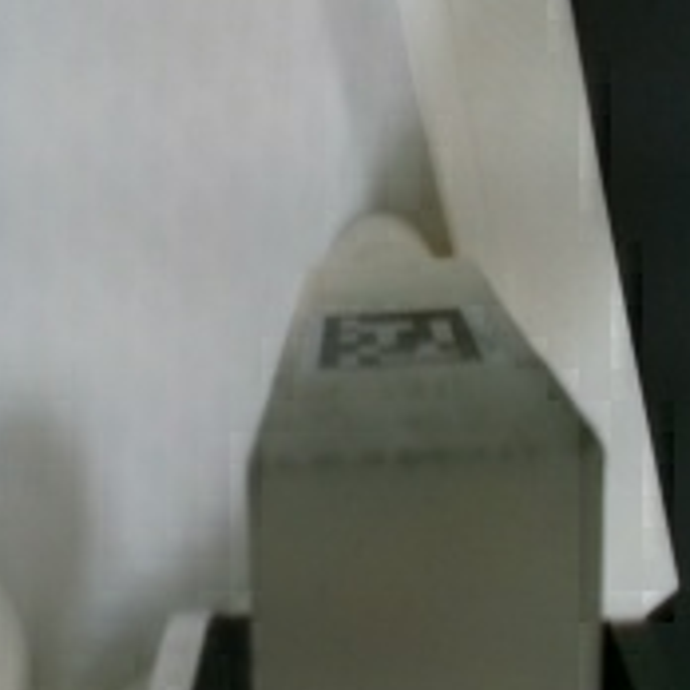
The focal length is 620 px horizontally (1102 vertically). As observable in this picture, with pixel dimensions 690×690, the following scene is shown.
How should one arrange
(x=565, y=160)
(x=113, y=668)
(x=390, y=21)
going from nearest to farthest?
(x=565, y=160) < (x=390, y=21) < (x=113, y=668)

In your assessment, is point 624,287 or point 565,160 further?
point 624,287

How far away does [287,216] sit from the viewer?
149 mm

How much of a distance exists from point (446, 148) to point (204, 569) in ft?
0.284

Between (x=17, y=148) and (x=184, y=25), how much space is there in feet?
0.139

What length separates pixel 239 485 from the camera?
0.517ft

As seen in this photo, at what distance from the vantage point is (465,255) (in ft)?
0.405

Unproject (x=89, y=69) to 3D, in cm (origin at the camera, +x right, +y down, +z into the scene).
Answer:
(-5.8, -3.5, 14.5)

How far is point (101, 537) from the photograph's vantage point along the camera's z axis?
160mm

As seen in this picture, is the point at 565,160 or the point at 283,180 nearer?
the point at 565,160

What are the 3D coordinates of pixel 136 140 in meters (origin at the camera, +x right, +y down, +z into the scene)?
(-0.048, -0.027, 0.147)

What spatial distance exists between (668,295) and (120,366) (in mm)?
133

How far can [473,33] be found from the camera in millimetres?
117

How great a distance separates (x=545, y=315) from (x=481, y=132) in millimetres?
24

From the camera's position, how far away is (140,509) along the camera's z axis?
15.9 centimetres

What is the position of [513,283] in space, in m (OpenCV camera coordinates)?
(0.034, -0.007, 0.124)

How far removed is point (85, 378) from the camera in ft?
0.508

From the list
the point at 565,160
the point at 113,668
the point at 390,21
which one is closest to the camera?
the point at 565,160

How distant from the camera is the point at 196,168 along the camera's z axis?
148mm

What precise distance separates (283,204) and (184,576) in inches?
2.34

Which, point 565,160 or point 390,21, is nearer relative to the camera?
point 565,160

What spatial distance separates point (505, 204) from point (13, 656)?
0.136m

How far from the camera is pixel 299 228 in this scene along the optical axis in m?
0.149
